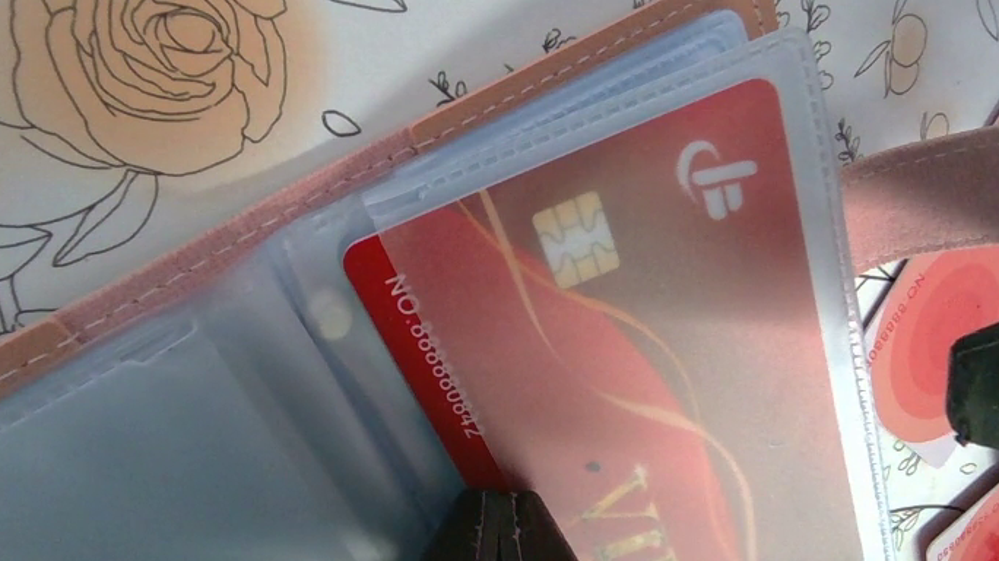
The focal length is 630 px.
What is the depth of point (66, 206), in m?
0.067
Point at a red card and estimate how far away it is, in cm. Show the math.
Location: (592, 306)
Opposite edges: (460, 465), (818, 319)
Size in the image = √((818 − 460)² + (465 − 319)²) = 387 px
Physical size ≈ 5.3 cm
Distance from the camera = focal length × physical size / size in the image = 630 × 5.3 / 387 = 8.6 cm
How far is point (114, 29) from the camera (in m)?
0.064
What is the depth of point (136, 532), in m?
0.065
